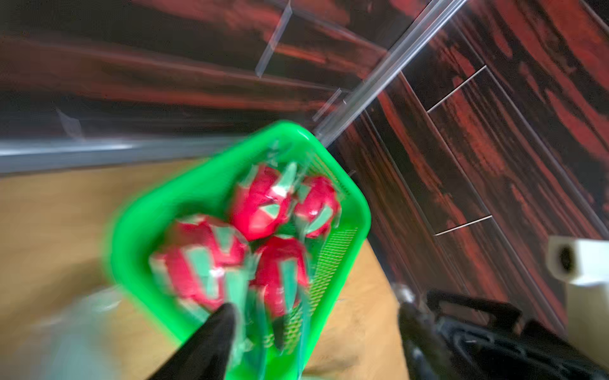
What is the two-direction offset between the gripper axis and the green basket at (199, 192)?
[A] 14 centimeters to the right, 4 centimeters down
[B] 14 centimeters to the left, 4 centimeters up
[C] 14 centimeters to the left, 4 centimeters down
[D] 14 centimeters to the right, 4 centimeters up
[C]
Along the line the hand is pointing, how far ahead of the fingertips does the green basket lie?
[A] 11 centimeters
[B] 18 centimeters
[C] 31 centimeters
[B]
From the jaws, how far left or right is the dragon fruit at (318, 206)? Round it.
1 centimeter to the right
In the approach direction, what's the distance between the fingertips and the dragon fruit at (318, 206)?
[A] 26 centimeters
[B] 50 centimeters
[A]
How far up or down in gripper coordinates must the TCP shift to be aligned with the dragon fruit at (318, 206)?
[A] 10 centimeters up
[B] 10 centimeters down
[B]
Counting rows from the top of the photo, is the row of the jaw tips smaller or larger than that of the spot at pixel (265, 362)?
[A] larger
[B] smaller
[B]
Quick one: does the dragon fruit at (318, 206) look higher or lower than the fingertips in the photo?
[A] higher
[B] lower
[A]
